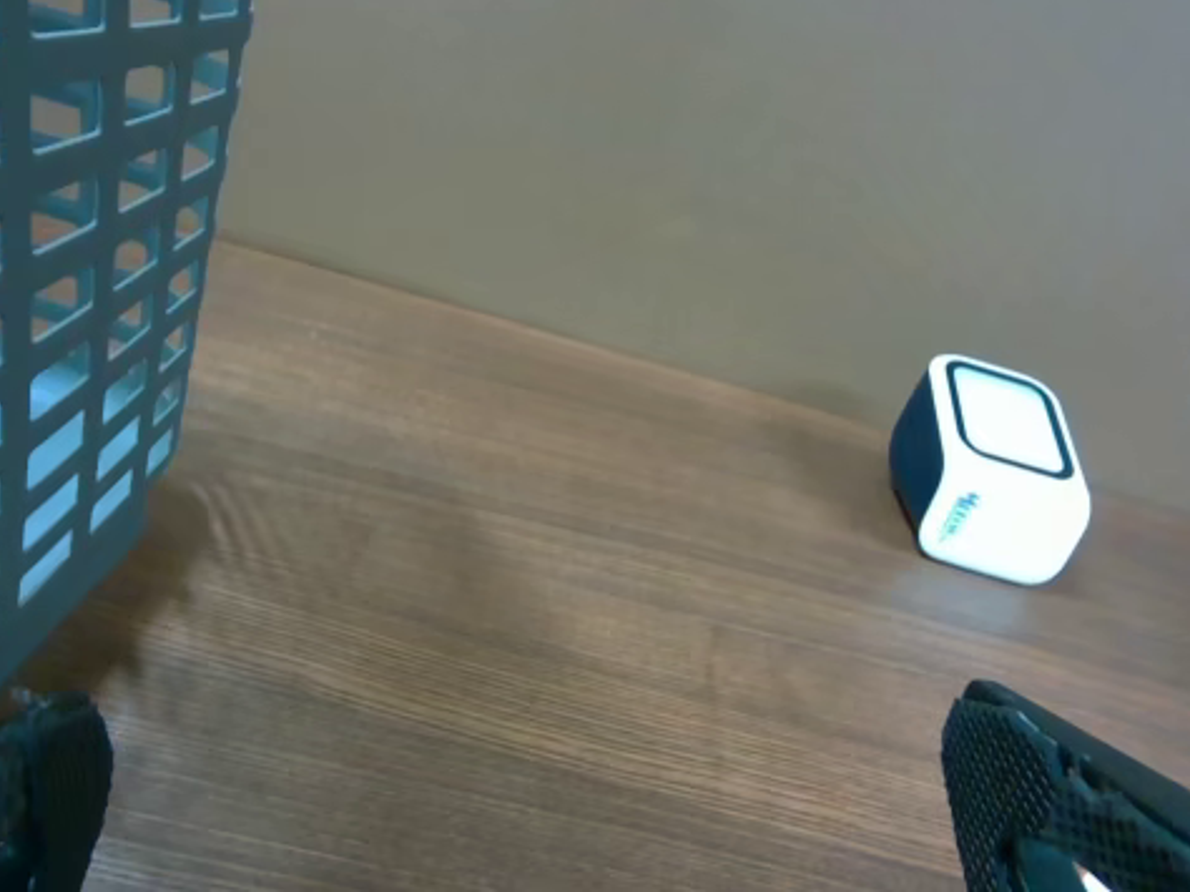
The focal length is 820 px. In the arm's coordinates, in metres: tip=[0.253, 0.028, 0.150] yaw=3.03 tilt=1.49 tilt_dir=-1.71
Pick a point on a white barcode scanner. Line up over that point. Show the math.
White barcode scanner: pixel (990, 486)
Going straight down, the gripper lands: below the image
Error right in the image ≈ 0.293 m
Error up in the image ≈ 0.314 m
Image right, in the arm's axes = (cos(yaw), sin(yaw)) = (cos(3.03), sin(3.03)) = (-0.994, 0.111)
Image up, in the arm's axes = (-sin(yaw), cos(yaw)) = (-0.111, -0.994)
Move = error right × image right + error up × image up = 0.293 × (-0.994, 0.111) + 0.314 × (-0.111, -0.994) = (-0.326, -0.280) m
New position = tip + move = (0.253, 0.028) + (-0.326, -0.280) = (-0.073, -0.252) m
Distance to move = √((-0.326)² + (-0.280)²) = 0.430 m
Lined up already (within 0.02 m)? 0.430 ≥ 0.02, so no
